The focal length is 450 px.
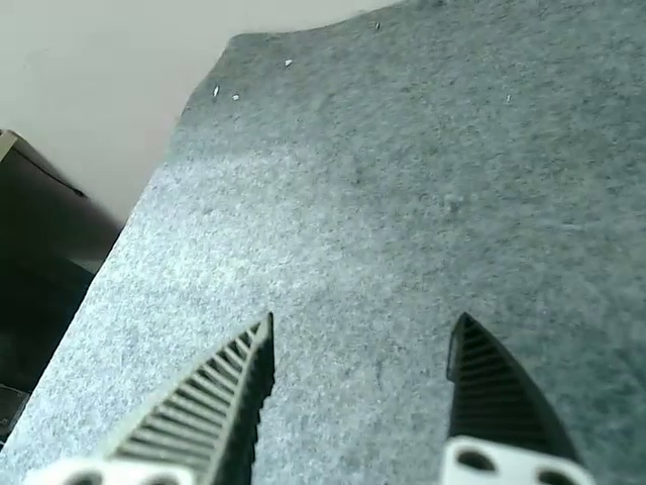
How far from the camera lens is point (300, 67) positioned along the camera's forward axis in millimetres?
419

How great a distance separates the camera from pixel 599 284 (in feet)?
0.693

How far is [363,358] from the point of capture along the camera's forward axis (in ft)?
0.810

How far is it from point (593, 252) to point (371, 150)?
156 millimetres

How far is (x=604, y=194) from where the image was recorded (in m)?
0.230

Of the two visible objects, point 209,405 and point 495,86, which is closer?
point 209,405

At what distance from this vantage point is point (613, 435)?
0.181m

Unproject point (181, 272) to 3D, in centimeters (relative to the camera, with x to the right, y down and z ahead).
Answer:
(-11.0, 2.2, 35.7)

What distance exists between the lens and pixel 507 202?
25.3cm

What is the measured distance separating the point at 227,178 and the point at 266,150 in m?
0.042

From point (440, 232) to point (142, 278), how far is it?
0.248 meters

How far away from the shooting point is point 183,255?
36.7 cm

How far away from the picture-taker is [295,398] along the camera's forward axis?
0.837ft

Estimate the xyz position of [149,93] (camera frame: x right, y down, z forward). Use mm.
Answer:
(-238, -209, 636)

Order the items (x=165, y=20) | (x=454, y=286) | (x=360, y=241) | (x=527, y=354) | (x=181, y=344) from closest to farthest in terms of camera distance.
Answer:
1. (x=527, y=354)
2. (x=454, y=286)
3. (x=360, y=241)
4. (x=181, y=344)
5. (x=165, y=20)

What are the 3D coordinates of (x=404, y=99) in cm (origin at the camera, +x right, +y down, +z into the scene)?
(6.1, -10.5, 33.2)

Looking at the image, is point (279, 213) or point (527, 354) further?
point (279, 213)

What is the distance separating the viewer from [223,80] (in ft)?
1.562

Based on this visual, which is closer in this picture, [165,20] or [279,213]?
[279,213]

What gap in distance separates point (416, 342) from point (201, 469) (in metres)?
0.177

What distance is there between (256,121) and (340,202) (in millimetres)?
146

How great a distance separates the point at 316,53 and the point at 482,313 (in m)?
0.295

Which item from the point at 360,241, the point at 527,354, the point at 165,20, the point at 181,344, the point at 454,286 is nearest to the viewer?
the point at 527,354
